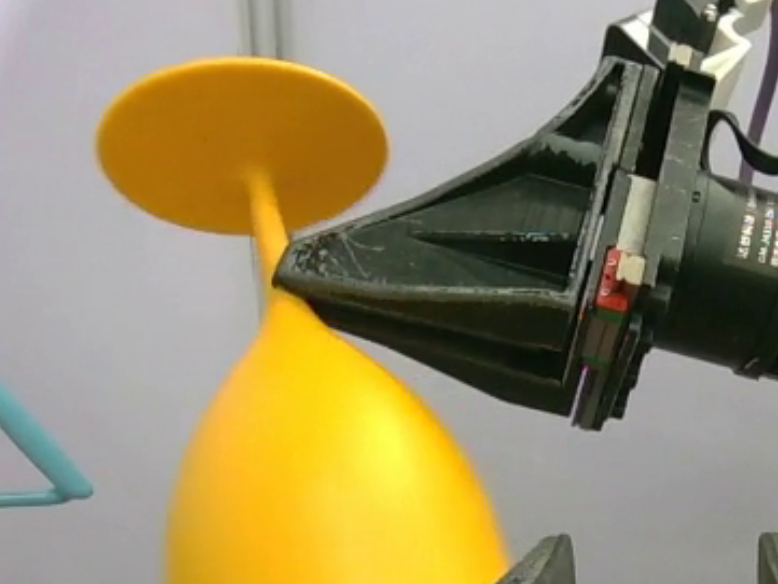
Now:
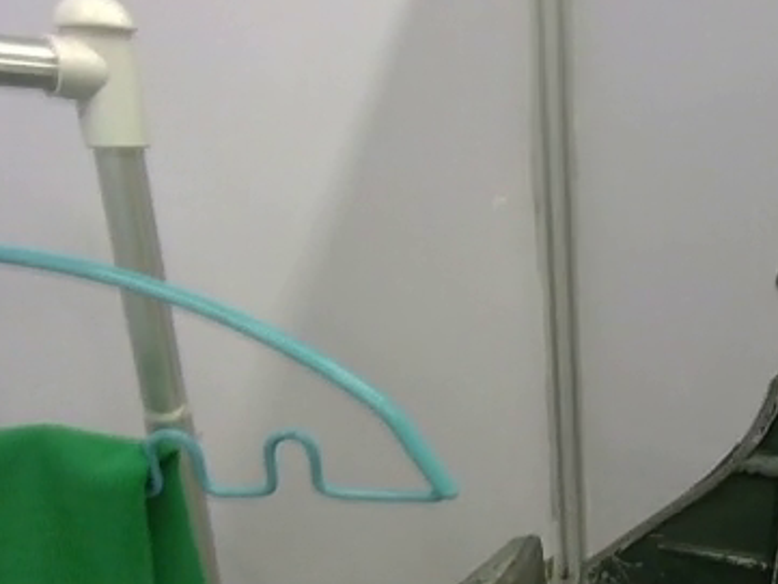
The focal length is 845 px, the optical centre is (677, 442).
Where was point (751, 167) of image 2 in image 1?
hidden
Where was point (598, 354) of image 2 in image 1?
hidden
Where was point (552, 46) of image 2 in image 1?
[266, 6]
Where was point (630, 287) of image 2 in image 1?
hidden
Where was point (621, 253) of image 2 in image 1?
hidden
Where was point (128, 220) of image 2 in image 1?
out of view
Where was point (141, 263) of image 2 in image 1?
out of view
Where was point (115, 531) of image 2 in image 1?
out of view
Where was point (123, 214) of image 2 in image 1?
out of view
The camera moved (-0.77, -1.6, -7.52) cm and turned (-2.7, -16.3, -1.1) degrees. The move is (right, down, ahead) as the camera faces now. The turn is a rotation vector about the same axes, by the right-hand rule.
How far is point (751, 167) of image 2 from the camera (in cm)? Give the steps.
In image 1: hidden, so can't triangulate
Depth: about 78.9 cm
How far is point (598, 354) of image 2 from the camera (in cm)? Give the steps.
In image 1: hidden, so can't triangulate
Depth: about 96.0 cm
